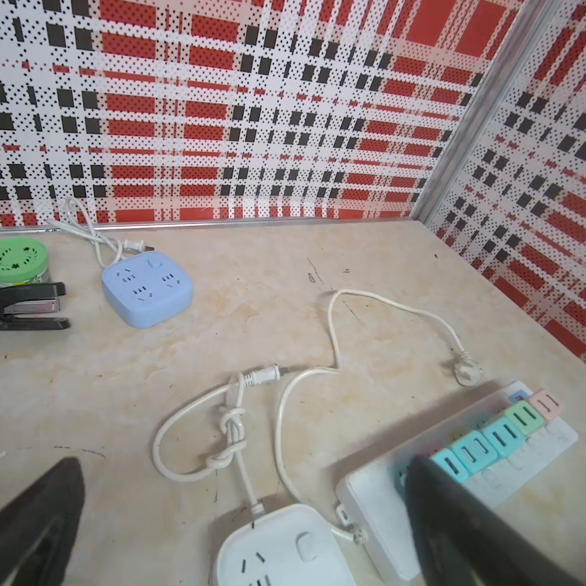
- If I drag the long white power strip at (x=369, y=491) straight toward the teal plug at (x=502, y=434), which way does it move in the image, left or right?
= right
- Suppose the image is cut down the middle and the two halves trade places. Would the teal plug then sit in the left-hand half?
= yes
